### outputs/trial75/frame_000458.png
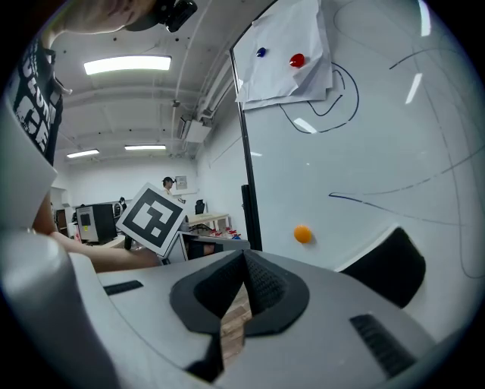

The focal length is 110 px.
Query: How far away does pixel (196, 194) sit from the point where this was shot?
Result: Looks like 4321 millimetres.
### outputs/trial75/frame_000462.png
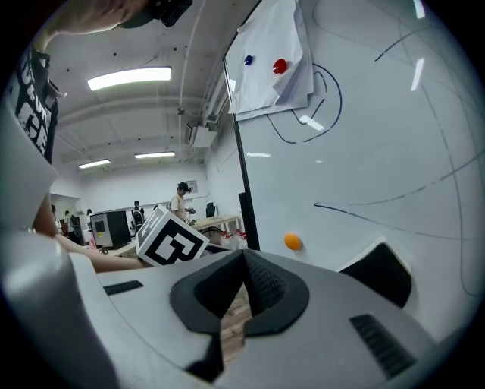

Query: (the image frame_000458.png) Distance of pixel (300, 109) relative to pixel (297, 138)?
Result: It's about 47 millimetres.
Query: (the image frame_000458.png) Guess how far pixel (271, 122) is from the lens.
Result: Roughly 196 millimetres from the viewpoint.
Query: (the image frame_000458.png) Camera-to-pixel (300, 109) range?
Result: The camera is 146 millimetres from pixel (300, 109).
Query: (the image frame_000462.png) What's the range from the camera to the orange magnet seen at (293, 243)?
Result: Around 168 millimetres.
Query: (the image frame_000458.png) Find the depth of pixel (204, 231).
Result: Maybe 3870 millimetres.
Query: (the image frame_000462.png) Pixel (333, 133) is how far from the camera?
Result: Close to 104 millimetres.
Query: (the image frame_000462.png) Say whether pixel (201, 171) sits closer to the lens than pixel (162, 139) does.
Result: Nope
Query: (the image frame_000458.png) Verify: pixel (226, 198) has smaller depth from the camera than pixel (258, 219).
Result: Nope
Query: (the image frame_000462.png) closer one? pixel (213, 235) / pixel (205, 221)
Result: Closer: pixel (205, 221)
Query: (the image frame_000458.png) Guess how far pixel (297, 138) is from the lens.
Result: It's 160 millimetres away.
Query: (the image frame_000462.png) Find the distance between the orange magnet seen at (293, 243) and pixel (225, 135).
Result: It's about 2968 millimetres.
